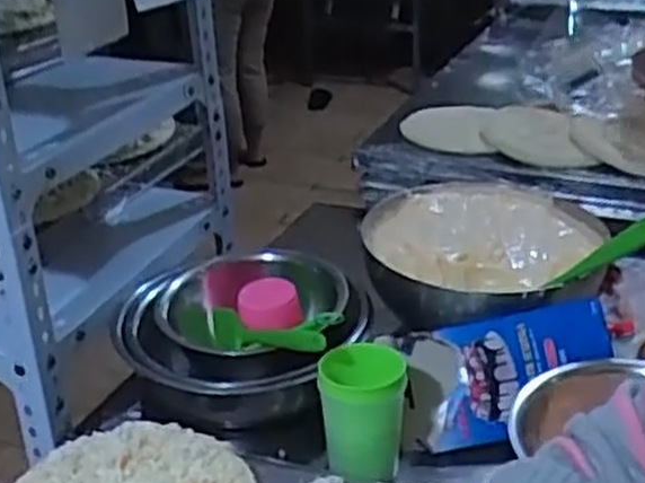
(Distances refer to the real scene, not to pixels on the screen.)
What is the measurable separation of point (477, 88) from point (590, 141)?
18.39 inches

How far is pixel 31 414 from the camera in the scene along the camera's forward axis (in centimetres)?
85.7

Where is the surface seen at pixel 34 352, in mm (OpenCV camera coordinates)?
(-267, 104, 835)

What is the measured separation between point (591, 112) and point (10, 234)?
895 mm

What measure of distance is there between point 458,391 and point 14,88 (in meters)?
0.610

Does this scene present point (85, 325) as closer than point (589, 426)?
No

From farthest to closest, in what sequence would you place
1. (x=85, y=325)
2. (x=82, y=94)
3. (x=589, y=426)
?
(x=82, y=94) > (x=85, y=325) > (x=589, y=426)

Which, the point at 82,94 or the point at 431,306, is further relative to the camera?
the point at 82,94

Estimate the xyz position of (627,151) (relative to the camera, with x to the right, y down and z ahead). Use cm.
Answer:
(42.8, -12.6, 121.4)

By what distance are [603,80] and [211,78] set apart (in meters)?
0.611

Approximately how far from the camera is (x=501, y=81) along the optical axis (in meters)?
1.681

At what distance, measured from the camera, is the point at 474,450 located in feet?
2.644

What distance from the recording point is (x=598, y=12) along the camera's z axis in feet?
6.167

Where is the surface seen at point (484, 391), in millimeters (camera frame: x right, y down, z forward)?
(152, 140, 812)

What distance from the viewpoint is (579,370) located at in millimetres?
790

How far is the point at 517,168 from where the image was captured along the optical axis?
4.095 feet

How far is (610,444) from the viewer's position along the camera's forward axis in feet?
1.077

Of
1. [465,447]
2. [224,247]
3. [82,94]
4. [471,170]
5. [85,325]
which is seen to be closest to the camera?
[465,447]

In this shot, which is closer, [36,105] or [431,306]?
[431,306]

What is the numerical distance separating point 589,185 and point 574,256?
0.258m

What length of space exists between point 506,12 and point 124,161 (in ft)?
3.664

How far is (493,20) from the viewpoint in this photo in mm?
1936

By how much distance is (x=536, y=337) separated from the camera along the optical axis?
0.820 metres
